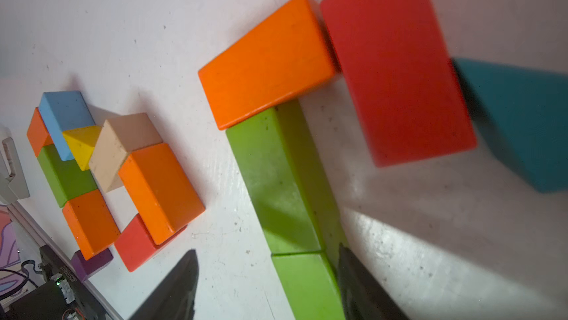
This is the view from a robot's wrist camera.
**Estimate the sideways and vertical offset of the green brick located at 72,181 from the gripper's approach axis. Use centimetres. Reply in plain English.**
The in-plane displacement from the gripper axis to the green brick located at 72,181 amounts to 22.4 centimetres left and 6.9 centimetres down.

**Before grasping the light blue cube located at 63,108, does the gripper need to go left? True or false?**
true

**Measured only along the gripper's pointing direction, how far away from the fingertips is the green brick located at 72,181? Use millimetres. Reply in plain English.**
Counting only the direction the gripper points, the green brick located at 72,181 is ahead of the jaw tips by 137 millimetres.

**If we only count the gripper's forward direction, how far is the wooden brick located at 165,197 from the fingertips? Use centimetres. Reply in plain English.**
The approach-axis offset between the TCP and the wooden brick located at 165,197 is 6.2 centimetres.

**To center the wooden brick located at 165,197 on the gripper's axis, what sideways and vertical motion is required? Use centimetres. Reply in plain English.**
The sideways and vertical offset from the gripper's axis to the wooden brick located at 165,197 is 7.7 centimetres left and 2.2 centimetres down.

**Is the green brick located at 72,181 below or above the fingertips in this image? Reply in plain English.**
The green brick located at 72,181 appears above the fingertips in the image.

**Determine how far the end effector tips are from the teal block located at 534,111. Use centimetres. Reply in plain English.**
Measured from the fingertips, the teal block located at 534,111 is 9.6 centimetres away.

